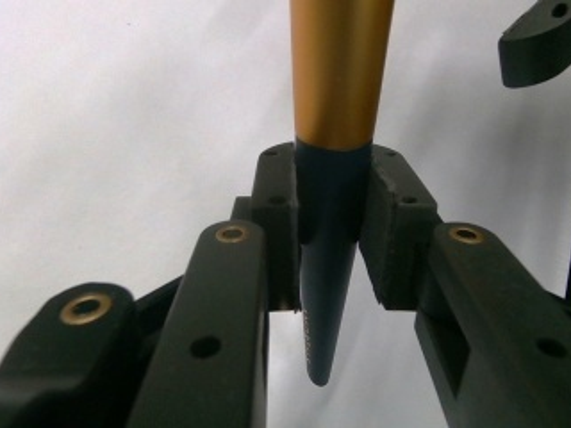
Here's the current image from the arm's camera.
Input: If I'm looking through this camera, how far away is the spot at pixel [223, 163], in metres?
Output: 0.208 metres.
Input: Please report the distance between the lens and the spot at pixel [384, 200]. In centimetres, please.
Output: 8.9 centimetres.
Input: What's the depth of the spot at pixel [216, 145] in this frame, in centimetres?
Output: 21.2 centimetres.
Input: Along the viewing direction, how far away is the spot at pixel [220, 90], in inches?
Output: 9.0 inches.
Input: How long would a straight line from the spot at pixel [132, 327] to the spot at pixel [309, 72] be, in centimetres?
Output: 5.9 centimetres.
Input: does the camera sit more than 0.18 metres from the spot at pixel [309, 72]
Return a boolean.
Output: False
